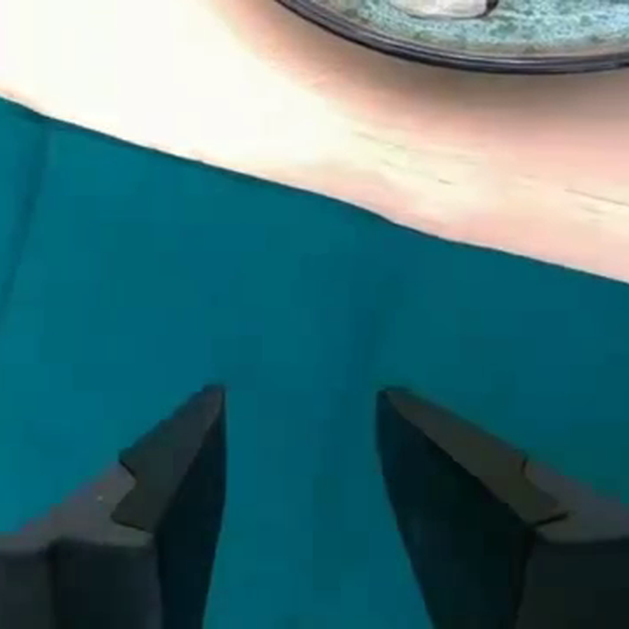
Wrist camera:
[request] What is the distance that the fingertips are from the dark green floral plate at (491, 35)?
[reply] Approximately 10.1 cm.
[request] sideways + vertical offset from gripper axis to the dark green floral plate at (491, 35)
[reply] Right by 4.6 cm, up by 7.1 cm.
